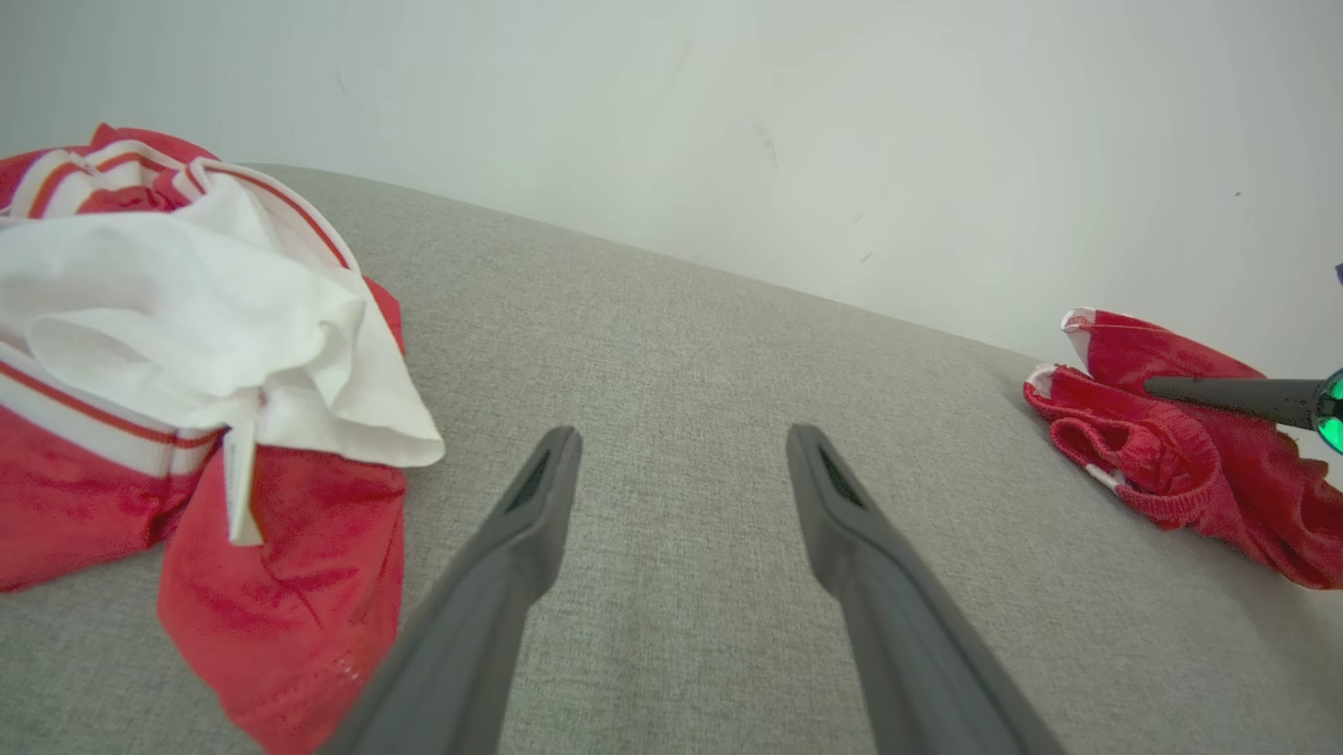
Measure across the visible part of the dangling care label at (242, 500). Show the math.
Actual size: about 2.8 cm
Endpoints: (237, 423), (246, 546)
Size in the image = sqrt((246 - 237)^2 + (546 - 423)^2) = 123 px
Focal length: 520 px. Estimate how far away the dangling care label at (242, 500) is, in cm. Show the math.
Distance = focal length * actual size / size in the image = 520 * 2.8 / 123 = 11.8 cm
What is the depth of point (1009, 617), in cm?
19.9
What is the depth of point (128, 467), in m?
0.124
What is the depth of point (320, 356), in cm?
12.2
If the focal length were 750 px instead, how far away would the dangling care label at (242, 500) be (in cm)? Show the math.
Distance = focal length * actual size / size in the image = 750 * 2.8 / 123 = 17.1 cm
